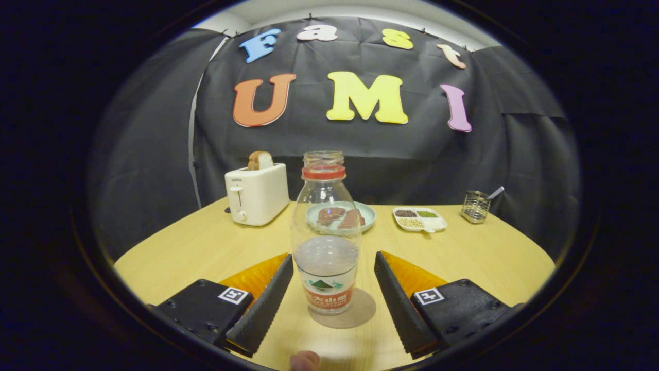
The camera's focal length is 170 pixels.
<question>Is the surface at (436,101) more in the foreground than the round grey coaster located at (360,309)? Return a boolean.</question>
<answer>false</answer>
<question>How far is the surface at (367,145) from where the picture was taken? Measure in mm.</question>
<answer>626 mm</answer>
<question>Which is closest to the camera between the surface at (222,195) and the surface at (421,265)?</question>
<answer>the surface at (421,265)</answer>
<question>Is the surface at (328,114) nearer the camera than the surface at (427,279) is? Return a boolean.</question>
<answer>false</answer>
